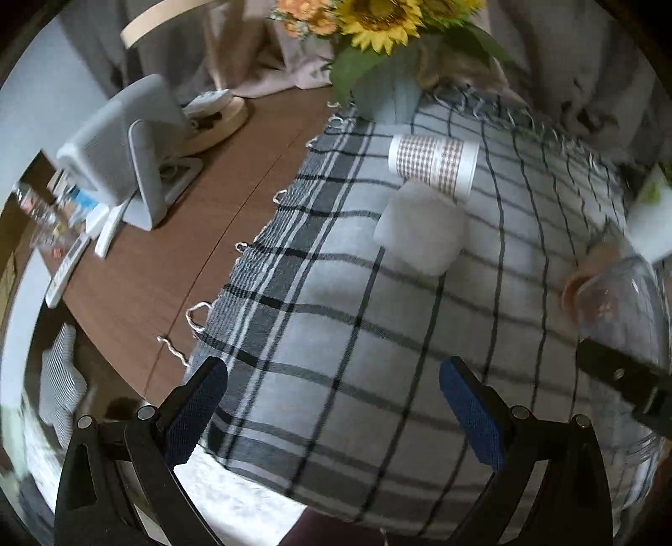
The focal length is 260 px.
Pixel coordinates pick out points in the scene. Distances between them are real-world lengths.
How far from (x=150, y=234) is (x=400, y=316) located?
334 millimetres

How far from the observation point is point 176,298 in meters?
0.24

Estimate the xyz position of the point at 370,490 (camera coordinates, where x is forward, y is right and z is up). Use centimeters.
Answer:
(15.0, 2.9, -15.6)

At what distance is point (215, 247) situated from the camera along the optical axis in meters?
0.26

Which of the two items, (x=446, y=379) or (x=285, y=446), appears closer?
(x=446, y=379)

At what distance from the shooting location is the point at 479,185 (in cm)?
26.5

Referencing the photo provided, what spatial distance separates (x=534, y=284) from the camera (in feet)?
0.67

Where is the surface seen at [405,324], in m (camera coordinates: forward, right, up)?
(0.205, 0.060, -0.032)

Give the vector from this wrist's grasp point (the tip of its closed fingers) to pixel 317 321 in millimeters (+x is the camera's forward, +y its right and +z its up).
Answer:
(82, -13, 5)

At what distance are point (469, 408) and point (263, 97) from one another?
2.005ft

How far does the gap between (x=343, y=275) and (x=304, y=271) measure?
1.39 inches

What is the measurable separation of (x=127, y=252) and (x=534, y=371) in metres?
0.51

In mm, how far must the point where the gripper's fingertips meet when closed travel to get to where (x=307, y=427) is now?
90

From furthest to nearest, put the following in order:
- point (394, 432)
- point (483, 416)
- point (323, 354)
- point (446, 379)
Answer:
point (323, 354) > point (394, 432) > point (446, 379) > point (483, 416)

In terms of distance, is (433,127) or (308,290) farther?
(433,127)

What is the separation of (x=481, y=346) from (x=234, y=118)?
47.8 centimetres

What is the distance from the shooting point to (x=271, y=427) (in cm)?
17.8

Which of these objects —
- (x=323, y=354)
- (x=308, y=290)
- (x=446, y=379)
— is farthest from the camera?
(x=308, y=290)

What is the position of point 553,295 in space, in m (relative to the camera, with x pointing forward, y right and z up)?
(0.197, 0.231, -0.010)

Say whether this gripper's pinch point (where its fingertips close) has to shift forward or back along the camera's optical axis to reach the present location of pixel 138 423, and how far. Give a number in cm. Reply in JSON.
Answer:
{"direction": "back", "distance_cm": 7.5}

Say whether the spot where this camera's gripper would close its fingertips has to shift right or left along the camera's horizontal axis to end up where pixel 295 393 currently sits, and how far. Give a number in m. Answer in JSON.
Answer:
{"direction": "left", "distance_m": 0.029}

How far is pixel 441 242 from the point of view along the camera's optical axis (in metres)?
0.18

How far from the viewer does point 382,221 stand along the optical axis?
189mm

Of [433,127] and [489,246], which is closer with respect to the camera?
[489,246]

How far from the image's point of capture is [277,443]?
0.17 metres

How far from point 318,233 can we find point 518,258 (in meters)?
0.21

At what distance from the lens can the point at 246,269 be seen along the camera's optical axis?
240mm
